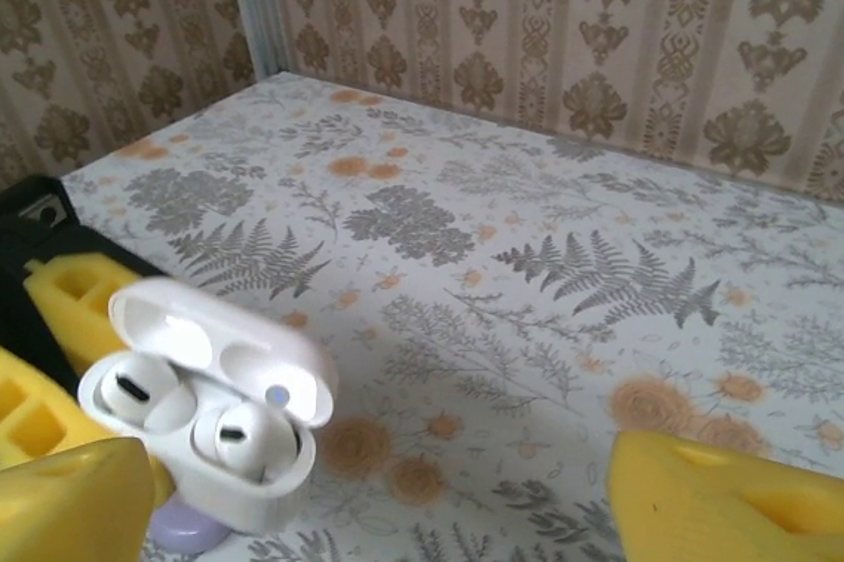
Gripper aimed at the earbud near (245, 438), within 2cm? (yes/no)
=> no
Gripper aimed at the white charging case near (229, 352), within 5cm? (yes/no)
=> yes
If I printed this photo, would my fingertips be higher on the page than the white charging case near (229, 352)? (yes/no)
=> No.
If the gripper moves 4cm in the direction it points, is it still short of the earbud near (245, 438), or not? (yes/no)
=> no
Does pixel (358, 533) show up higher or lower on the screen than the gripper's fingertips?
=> Pixel (358, 533) is lower in the picture.
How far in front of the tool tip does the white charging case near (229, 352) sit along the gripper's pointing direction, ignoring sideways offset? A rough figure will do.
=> Roughly 4cm ahead of the tips.
